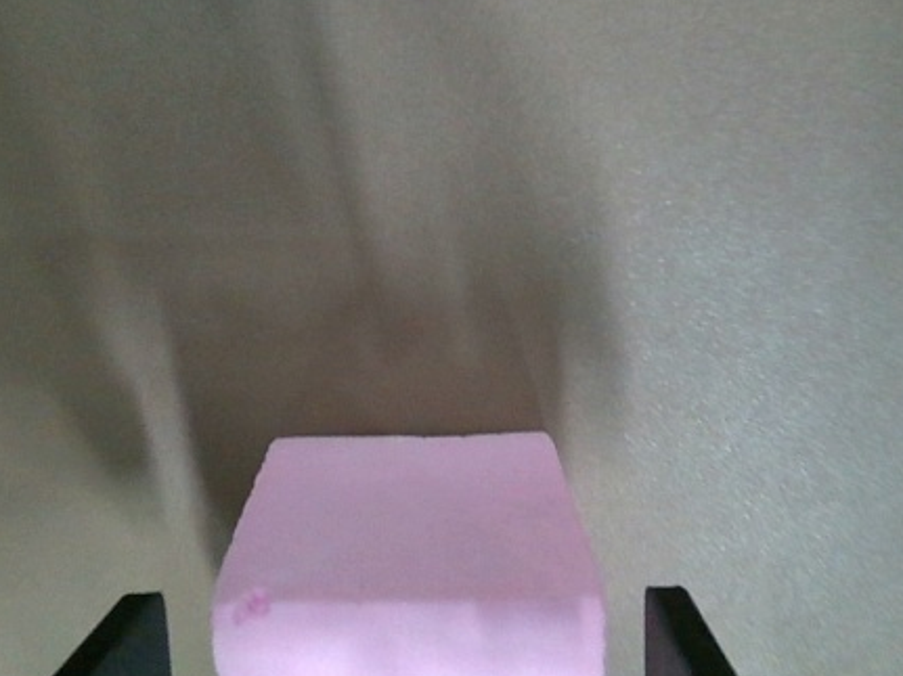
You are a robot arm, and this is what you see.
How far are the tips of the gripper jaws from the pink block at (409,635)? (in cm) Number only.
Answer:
3.8
